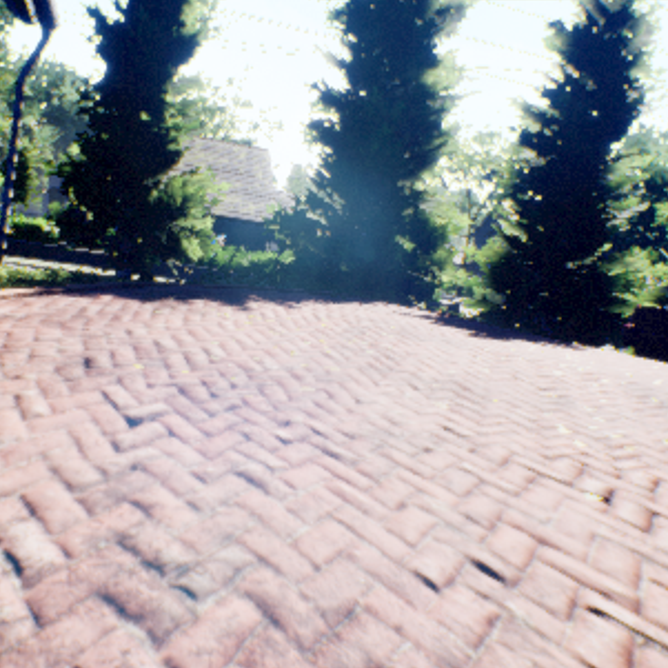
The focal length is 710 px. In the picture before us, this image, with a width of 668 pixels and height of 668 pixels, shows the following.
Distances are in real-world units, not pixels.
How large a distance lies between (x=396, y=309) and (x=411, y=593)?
1035 cm

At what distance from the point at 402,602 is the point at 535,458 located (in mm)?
2248

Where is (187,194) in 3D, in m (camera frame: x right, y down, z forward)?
(-3.21, -3.05, 15.00)

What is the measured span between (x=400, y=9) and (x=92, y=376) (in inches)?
546

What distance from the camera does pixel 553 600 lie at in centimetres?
261

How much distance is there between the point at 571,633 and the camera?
7.88ft

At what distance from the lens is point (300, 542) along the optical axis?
269cm

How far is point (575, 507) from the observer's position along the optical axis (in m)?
3.65

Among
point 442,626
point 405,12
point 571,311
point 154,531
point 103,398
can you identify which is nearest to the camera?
point 442,626

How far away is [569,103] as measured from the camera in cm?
1787

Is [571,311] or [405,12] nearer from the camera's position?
[405,12]

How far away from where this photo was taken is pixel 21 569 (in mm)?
2131

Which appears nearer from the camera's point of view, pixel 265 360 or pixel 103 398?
pixel 103 398

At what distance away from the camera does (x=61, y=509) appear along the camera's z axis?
8.45 feet

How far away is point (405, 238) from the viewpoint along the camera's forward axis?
15.3 meters

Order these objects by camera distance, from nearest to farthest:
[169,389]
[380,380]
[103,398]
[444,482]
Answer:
[444,482]
[103,398]
[169,389]
[380,380]

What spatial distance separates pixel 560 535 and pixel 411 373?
3.04 m

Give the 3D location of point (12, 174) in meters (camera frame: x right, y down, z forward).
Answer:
(-4.15, -2.06, 8.70)

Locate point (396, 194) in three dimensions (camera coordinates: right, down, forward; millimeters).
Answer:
(1358, -3233, 16277)

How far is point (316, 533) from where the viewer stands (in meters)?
2.79

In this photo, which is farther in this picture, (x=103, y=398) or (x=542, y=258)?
(x=542, y=258)

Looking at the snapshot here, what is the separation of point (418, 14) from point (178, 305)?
1097 centimetres

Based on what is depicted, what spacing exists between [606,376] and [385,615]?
5877mm
